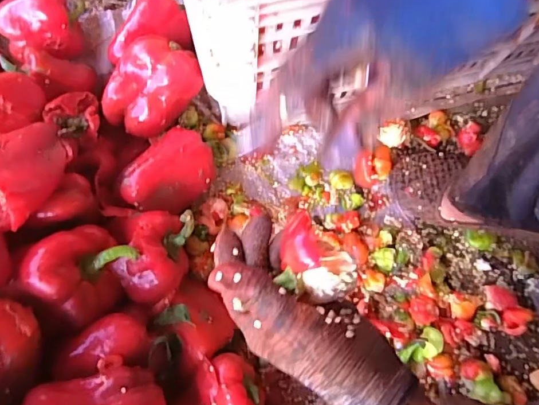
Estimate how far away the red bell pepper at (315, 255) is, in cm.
29.5
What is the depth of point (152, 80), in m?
0.498
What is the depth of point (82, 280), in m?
0.394
